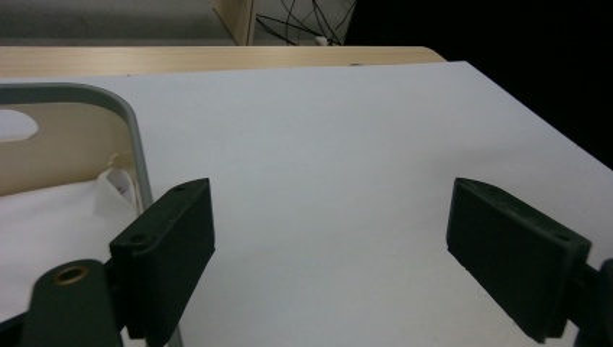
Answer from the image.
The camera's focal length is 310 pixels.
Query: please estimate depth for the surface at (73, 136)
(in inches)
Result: 8.0in
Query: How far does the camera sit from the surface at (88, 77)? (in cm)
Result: 32.4cm
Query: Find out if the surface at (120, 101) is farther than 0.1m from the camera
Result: yes
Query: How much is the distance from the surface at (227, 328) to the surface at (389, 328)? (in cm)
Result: 11.4cm
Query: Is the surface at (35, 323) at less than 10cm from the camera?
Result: yes
